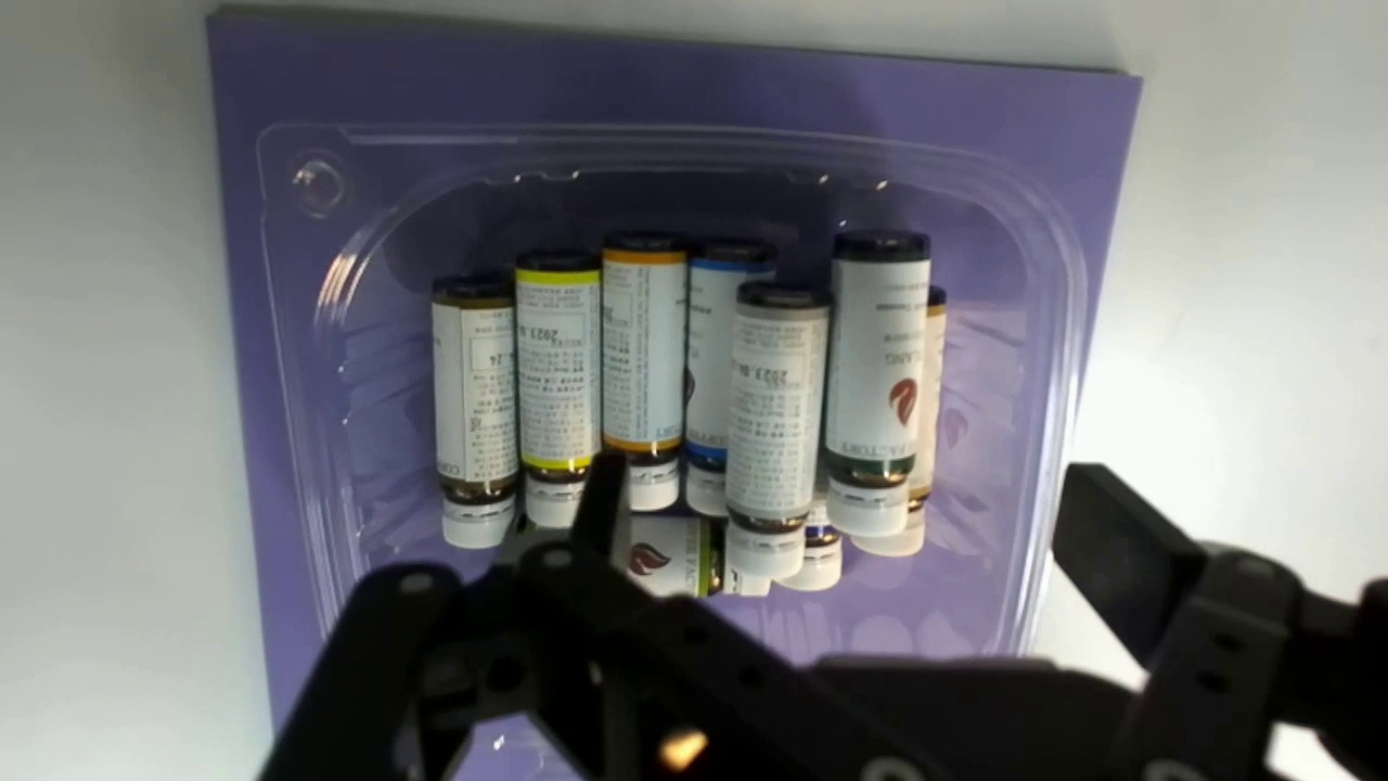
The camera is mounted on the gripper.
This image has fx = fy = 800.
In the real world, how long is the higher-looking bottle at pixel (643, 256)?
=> ~3.1 inches
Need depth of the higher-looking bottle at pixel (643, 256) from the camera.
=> ~8.3 inches
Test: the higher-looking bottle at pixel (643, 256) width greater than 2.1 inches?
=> No
